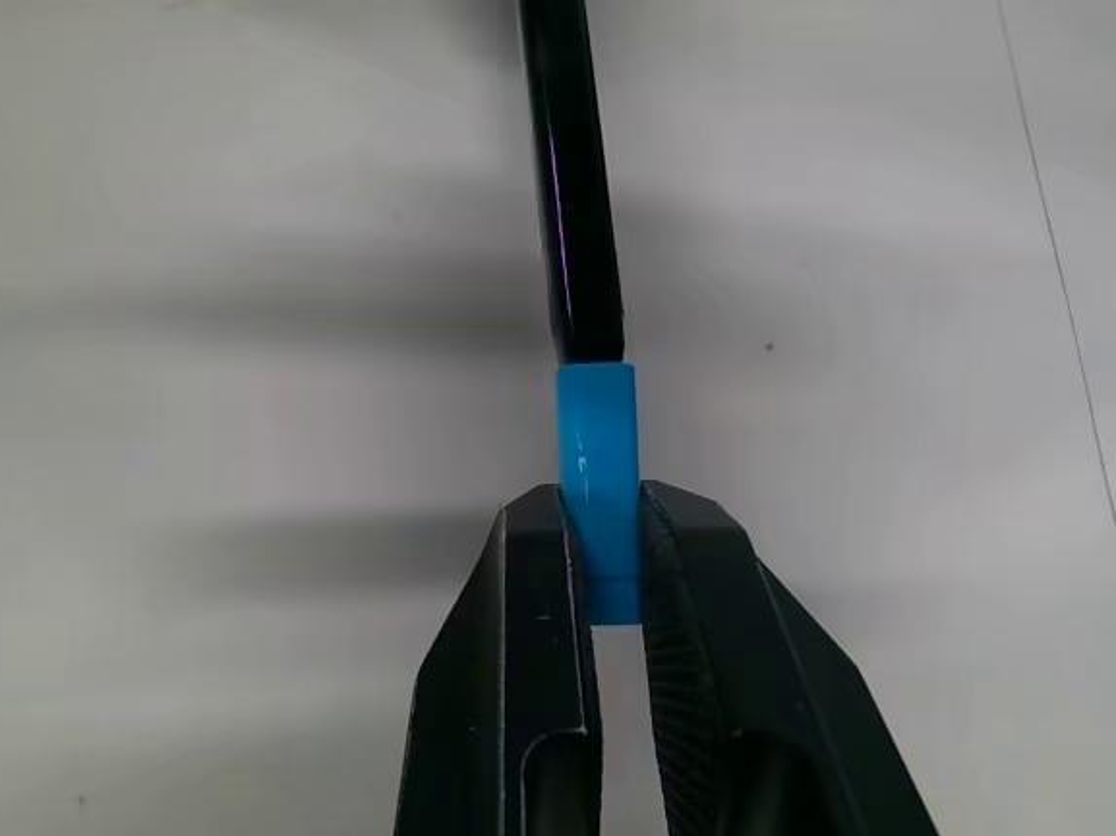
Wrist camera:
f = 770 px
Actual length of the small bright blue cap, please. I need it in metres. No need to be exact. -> 0.03 meters
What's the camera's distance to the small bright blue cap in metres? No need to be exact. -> 0.09 meters
